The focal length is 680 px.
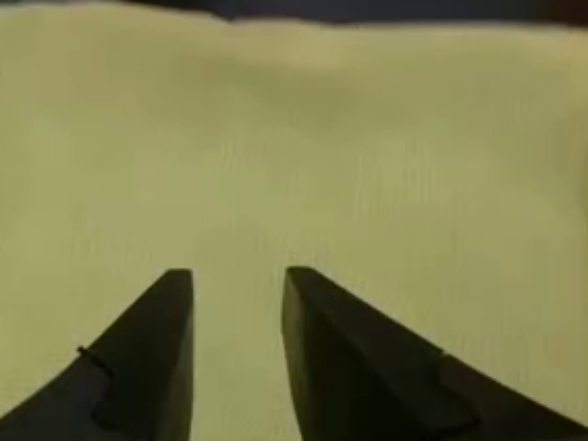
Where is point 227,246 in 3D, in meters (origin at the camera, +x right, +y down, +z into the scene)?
(-0.018, 0.007, 0.176)

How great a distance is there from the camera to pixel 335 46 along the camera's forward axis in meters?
0.193

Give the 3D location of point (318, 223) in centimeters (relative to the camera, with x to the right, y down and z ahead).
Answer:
(0.6, 0.1, 17.8)

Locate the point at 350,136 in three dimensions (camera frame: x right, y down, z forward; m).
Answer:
(0.014, -0.022, 0.182)

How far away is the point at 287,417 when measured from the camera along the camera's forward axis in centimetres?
16.4

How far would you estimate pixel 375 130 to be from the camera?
7.18 inches

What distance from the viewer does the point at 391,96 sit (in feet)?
0.615

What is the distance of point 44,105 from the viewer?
189 millimetres

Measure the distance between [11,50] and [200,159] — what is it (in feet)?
0.238

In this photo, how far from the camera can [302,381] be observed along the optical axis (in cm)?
9.6

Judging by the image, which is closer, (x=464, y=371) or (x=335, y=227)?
(x=464, y=371)

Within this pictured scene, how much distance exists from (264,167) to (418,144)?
1.59 inches

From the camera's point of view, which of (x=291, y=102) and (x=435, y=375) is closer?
(x=435, y=375)

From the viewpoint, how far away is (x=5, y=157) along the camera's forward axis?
0.184 m

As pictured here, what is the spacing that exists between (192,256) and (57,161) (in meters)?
0.049

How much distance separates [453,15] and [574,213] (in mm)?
67

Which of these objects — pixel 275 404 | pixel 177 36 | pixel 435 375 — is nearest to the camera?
pixel 435 375

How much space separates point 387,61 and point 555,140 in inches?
1.85

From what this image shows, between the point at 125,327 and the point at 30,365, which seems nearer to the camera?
the point at 125,327

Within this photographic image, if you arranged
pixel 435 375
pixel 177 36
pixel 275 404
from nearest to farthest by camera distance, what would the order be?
1. pixel 435 375
2. pixel 275 404
3. pixel 177 36

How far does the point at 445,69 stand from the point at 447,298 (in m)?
0.063

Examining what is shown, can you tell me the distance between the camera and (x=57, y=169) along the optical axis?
18.3 centimetres

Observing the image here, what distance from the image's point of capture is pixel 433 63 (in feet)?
0.637
